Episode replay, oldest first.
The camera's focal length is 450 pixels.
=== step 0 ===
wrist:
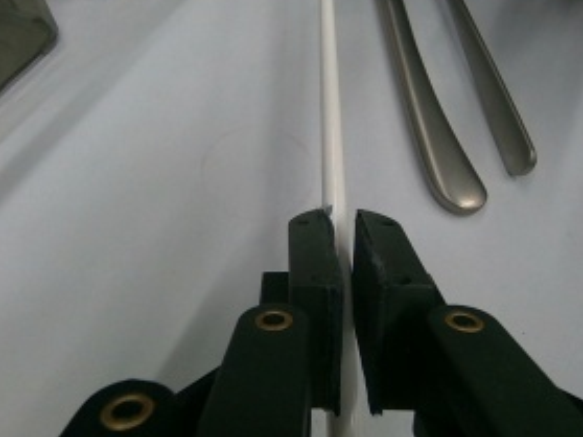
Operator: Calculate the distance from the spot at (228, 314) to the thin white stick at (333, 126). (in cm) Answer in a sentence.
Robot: The 3D distance between the spot at (228, 314) and the thin white stick at (333, 126) comes to 7.3 centimeters.
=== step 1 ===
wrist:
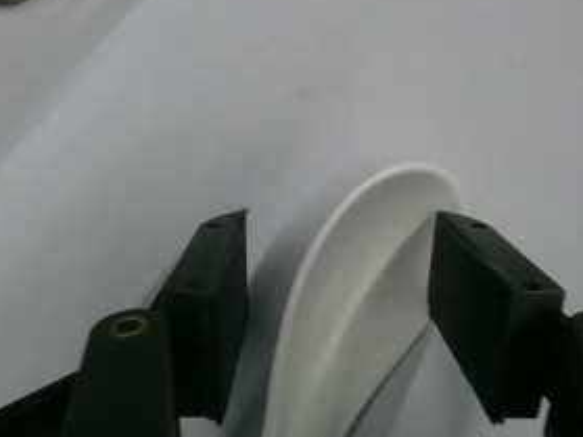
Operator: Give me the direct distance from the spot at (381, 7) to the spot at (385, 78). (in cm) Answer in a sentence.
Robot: The estimated distance from the spot at (385, 78) to the spot at (381, 7) is 3.0 centimeters.
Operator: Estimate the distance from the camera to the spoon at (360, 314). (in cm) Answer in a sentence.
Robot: The spoon at (360, 314) is at a depth of 9.1 centimeters.
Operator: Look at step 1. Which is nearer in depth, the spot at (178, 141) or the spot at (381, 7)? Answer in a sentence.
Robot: From the camera's viewpoint, the closer of the spot at (178, 141) and the spot at (381, 7) is the spot at (178, 141).
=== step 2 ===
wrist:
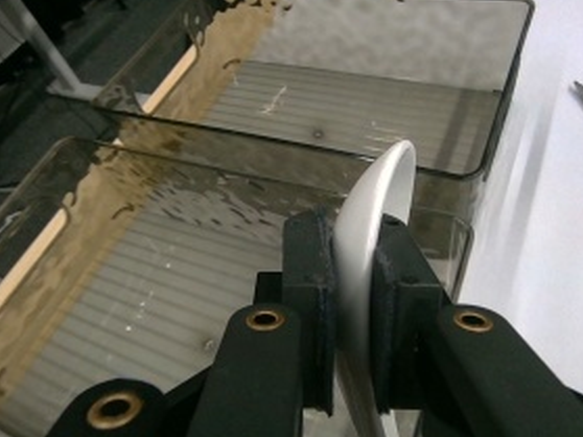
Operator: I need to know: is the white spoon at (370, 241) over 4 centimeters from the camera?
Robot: yes
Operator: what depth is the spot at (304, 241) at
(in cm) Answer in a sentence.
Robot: The range from the camera to the spot at (304, 241) is 9.6 centimeters.
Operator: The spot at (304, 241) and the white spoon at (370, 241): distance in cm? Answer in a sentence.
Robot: The spot at (304, 241) and the white spoon at (370, 241) sit about 1.4 centimeters from each other.
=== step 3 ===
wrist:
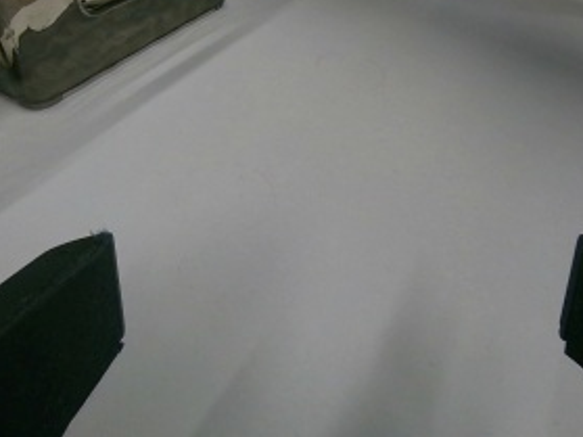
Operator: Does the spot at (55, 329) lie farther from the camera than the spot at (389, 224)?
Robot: no
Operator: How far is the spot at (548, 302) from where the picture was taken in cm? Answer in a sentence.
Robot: In camera coordinates, the spot at (548, 302) has a depth of 16.4 centimeters.
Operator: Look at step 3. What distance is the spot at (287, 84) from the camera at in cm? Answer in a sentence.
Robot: The distance from the camera to the spot at (287, 84) comes out to 23.8 centimeters.
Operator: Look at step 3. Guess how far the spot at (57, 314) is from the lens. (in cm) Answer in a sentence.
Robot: The spot at (57, 314) sits 6.8 centimeters from the camera.
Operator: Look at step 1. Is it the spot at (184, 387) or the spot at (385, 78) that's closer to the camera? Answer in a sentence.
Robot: Between the spot at (184, 387) and the spot at (385, 78), the lens is nearest to the spot at (184, 387).
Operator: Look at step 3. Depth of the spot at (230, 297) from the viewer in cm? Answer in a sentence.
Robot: The depth at the spot at (230, 297) is 15.2 centimeters.
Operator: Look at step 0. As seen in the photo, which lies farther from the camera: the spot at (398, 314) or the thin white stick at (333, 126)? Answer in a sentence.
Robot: In terms of distance to the camera, between the spot at (398, 314) and the thin white stick at (333, 126) the larger belongs to the thin white stick at (333, 126).
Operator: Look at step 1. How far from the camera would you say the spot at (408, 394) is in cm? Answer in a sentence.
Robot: The spot at (408, 394) has a depth from the camera of 10.2 centimeters.
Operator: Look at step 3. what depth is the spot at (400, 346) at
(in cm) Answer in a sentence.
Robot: In camera coordinates, the spot at (400, 346) has a depth of 14.6 centimeters.
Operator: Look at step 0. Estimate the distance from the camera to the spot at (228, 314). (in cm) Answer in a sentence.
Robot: The spot at (228, 314) lies at roughly 13.4 centimeters from the camera.
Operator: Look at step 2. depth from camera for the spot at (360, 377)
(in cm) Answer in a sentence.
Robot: The depth at the spot at (360, 377) is 8.6 centimeters.
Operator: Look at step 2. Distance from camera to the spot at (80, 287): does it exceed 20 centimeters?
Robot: yes
